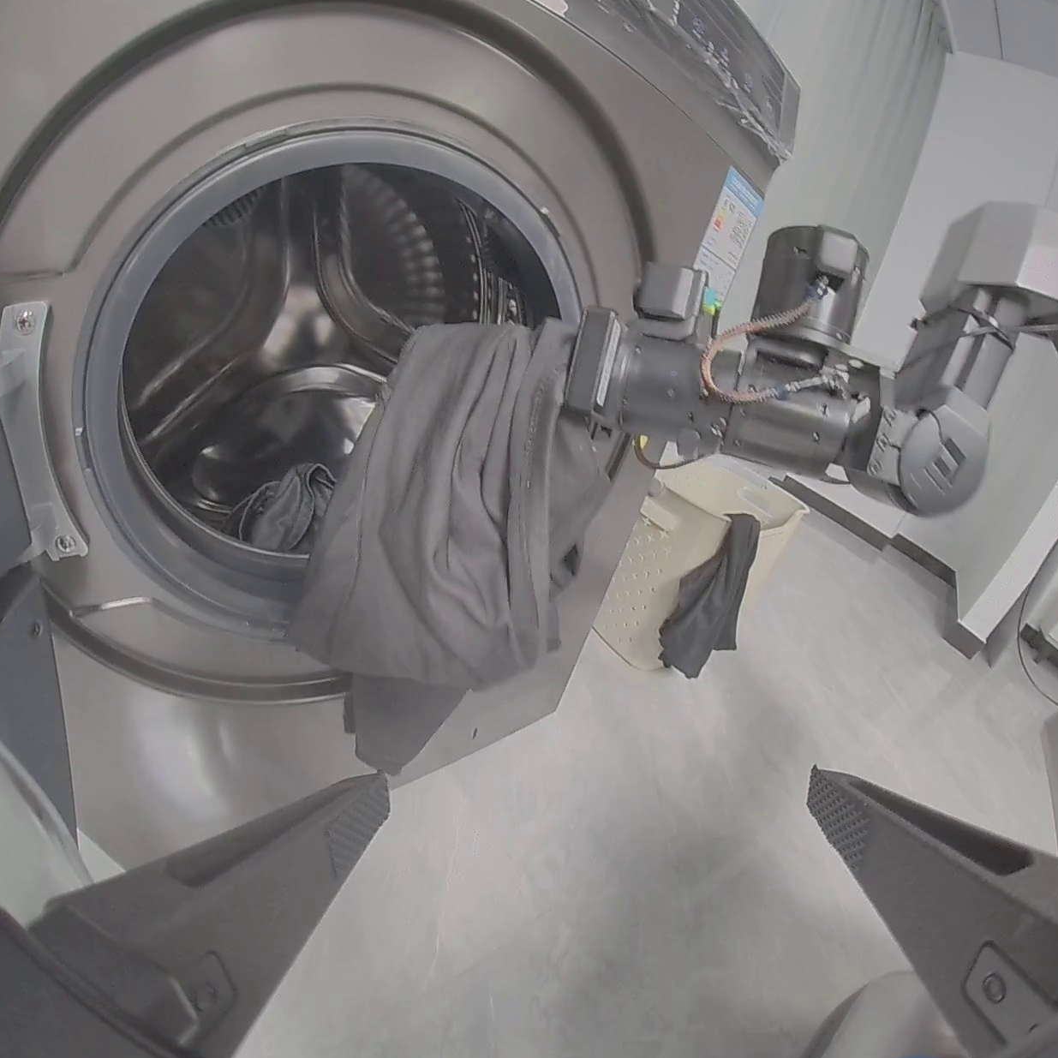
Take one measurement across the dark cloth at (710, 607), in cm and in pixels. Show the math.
Physical span ~ 28.1 cm
Opposite edges: (682, 674), (750, 514)
Span in the image = sqrt((750 - 682)**2 + (674 - 514)**2) = 174 px
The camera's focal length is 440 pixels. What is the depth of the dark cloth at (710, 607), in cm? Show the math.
Depth = focal length * physical span / span in the image = 440 * 28.1 / 174 = 71.1 cm
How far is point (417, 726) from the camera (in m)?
0.351
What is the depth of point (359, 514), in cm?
24.4
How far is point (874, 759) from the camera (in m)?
0.793
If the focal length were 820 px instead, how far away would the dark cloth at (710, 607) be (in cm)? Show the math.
Depth = focal length * physical span / span in the image = 820 * 28.1 / 174 = 132.4 cm
